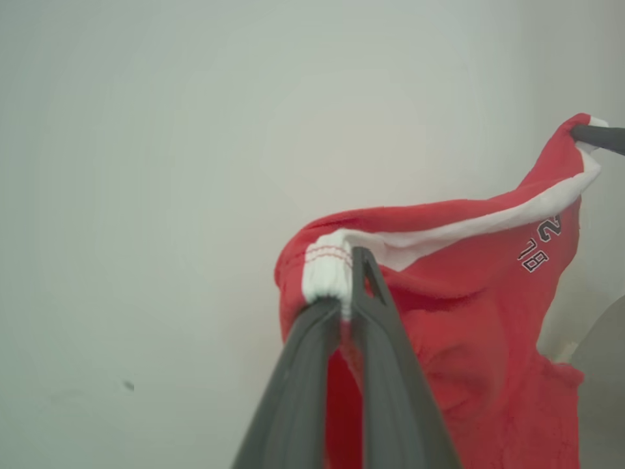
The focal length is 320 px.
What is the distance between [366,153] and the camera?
32.1cm

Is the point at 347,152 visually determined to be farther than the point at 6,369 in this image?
Yes

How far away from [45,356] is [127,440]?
0.085 metres

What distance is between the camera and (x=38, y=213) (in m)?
0.208

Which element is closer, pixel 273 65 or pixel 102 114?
pixel 102 114

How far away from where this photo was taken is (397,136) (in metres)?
0.348

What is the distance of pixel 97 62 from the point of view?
21.2 cm

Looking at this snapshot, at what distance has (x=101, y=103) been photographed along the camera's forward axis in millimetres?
216

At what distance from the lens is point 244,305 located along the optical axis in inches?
10.72

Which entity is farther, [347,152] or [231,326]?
[347,152]

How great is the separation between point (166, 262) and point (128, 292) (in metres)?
0.032

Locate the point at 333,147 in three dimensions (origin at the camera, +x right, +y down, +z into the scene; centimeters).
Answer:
(2.1, -8.1, 30.1)

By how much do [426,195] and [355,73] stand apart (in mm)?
154

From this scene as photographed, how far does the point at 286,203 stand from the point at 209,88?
0.104 metres

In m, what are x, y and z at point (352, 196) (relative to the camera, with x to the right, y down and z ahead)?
(0.041, -0.038, 0.315)

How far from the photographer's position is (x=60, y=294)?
0.704 feet

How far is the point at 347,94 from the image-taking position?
302 mm

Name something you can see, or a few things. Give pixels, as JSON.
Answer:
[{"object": "white waistband", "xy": [460, 227]}, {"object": "red shorts", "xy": [466, 339]}]
